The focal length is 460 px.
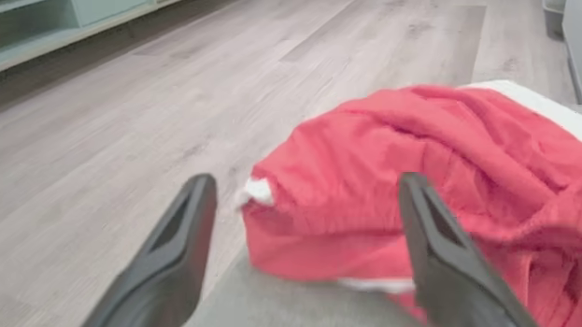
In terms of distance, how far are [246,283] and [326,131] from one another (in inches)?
4.44

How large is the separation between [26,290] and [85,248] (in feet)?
0.42

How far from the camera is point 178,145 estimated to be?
1.28 m

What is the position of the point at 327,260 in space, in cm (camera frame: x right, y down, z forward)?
(2.1, 5.7, 26.8)

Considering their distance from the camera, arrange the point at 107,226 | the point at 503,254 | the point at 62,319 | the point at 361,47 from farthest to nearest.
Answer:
1. the point at 361,47
2. the point at 107,226
3. the point at 62,319
4. the point at 503,254

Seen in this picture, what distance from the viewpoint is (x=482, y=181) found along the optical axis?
25.6 centimetres

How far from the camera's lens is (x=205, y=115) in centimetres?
142.7

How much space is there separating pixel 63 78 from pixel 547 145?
1.98m

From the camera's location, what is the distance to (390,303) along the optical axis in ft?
0.84

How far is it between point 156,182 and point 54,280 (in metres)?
0.33

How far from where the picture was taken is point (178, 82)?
1.70 metres

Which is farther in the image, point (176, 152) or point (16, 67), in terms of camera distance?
point (16, 67)

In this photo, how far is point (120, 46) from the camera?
2223 millimetres

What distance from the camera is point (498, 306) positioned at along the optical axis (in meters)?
0.07

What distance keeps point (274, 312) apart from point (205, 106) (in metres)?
1.28

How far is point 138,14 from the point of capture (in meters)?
2.08

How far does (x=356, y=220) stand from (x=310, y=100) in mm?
1201

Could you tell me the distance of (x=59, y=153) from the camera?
131.5 centimetres

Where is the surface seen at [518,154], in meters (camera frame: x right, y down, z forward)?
(0.138, -0.006, 0.271)

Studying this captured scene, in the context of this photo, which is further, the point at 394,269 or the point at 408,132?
the point at 408,132

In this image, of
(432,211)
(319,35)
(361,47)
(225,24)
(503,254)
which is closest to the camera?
(432,211)

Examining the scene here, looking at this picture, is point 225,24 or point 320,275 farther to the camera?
point 225,24

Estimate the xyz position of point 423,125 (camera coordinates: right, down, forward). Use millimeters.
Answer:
(80, -23, 272)
